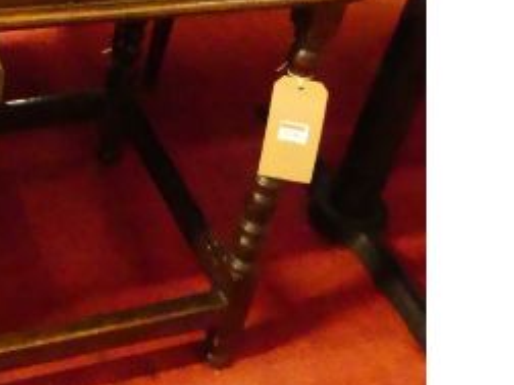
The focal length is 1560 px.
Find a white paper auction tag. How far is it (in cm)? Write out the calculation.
Pixel: (294, 129)
Edges: (284, 180), (302, 78)
Size in the image = sqrt((302 - 284)^2 + (180 - 78)^2) = 104 px
True size: about 12.0 cm
Distance = focal length * true size / size in the image = 1560 * 12.0 / 104 = 180.0 cm
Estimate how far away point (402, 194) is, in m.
2.56
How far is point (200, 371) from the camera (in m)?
2.14
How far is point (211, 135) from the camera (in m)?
2.61
